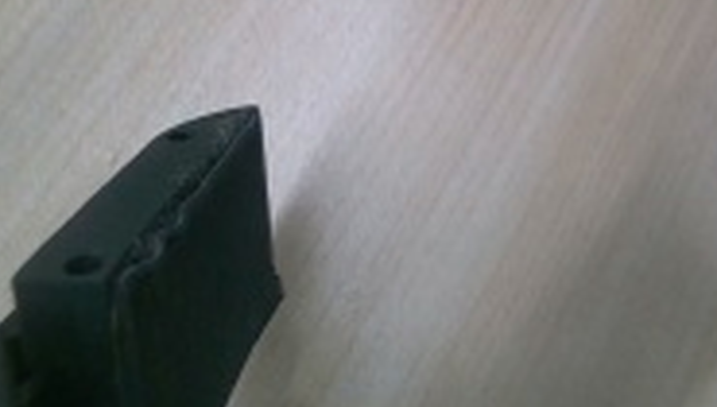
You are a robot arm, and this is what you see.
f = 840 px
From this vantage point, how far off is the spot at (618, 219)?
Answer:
0.118m
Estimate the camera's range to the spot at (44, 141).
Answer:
0.124m
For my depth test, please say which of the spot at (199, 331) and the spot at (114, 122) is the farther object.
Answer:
The spot at (114, 122)
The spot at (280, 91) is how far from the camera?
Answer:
0.124m
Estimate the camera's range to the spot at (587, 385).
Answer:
0.113m
